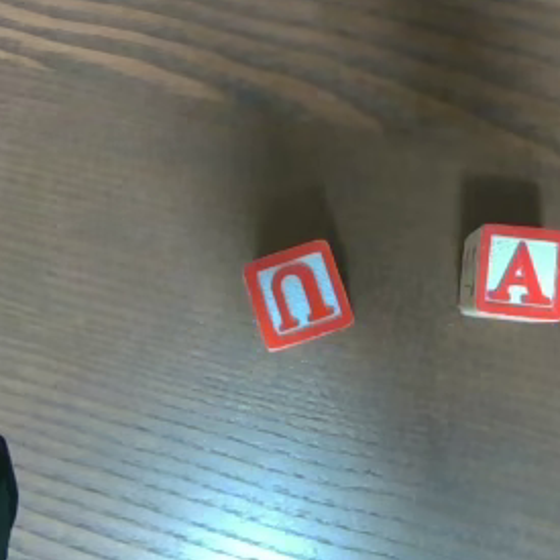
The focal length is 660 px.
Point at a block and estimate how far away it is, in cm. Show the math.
Pixel: (292, 277)
Edges: (253, 310), (340, 281)
Apparent size = sqrt((340 - 253)^2 + (310 - 281)^2) = 92 px
Actual size: about 3.0 cm
Distance = focal length * actual size / apparent size = 660 * 3.0 / 92 = 21.5 cm
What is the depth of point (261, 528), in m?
0.237
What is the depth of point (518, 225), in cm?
25.0
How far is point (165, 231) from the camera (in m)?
0.252
